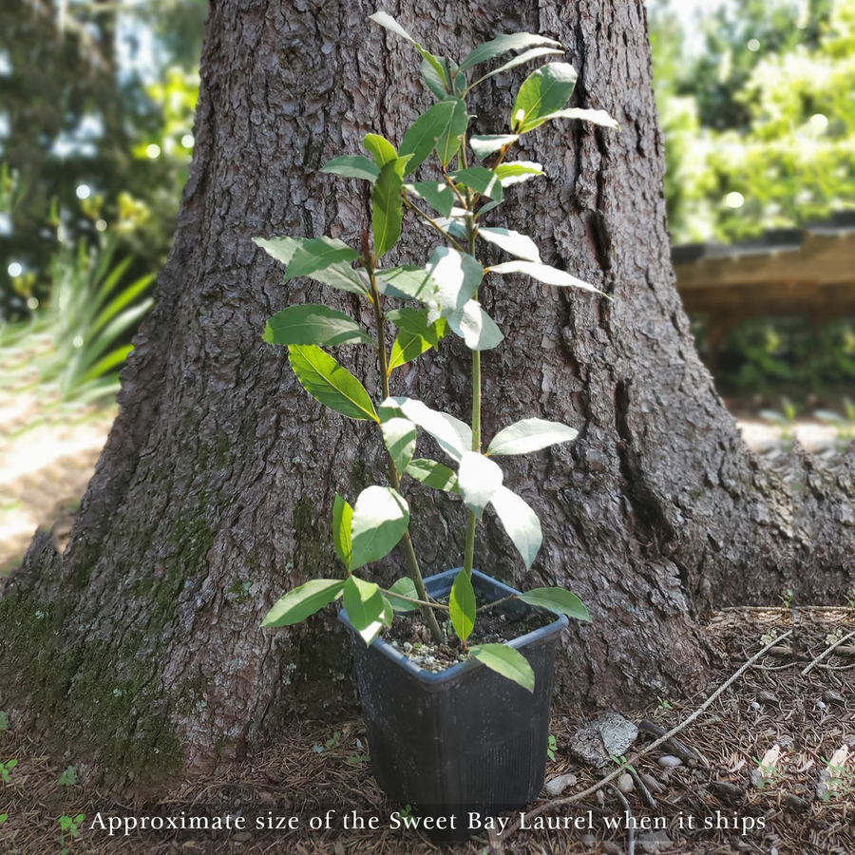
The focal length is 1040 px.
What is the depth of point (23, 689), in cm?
85.6
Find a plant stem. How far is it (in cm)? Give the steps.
Position in the image: (476, 381)
Edge pixels: (465, 142), (468, 575)
Span in the image = √((468 − 465)² + (575 − 142)²) = 433 px
Actual span ≈ 28.8 cm
Distance from the camera = focal length × actual span ÷ span in the image = 1040 × 28.8 ÷ 433 = 69.2 cm
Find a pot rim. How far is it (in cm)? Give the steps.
Position in the image: (469, 662)
Edge pixels: (369, 645), (566, 617)
Span in the image = √((566 − 369)² + (645 − 617)²) = 199 px
Actual span ≈ 13.3 cm
Distance from the camera = focal length × actual span ÷ span in the image = 1040 × 13.3 ÷ 199 = 69.5 cm
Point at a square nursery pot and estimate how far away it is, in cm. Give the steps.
Position in the image: (458, 722)
Edge pixels: (450, 840), (475, 570)
Span in the image = √((475 − 450)² + (840 − 570)²) = 271 px
Actual span ≈ 18.4 cm
Distance from the camera = focal length × actual span ÷ span in the image = 1040 × 18.4 ÷ 271 = 70.6 cm
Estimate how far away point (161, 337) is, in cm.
92.3
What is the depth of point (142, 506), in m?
0.87
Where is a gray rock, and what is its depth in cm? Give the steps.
Position in the image: (603, 739)
Edge pixels: (573, 752), (635, 725)
Span in the image = √((635 − 573)² + (752 − 725)²) = 68 px
Actual span ≈ 5.2 cm
Distance from the camera = focal length × actual span ÷ span in the image = 1040 × 5.2 ÷ 68 = 79.5 cm
